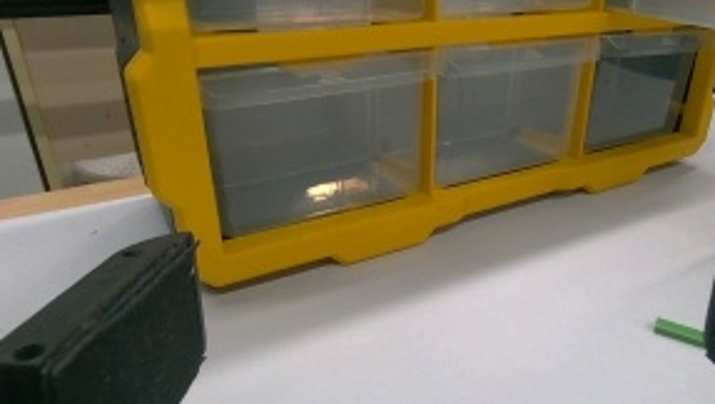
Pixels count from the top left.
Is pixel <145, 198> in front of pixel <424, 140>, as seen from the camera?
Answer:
No.
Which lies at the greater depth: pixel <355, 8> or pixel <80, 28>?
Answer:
pixel <80, 28>
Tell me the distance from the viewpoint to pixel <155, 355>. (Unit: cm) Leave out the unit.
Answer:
8.0
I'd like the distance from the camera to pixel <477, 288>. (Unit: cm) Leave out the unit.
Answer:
26.9
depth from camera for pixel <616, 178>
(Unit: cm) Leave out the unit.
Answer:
37.1
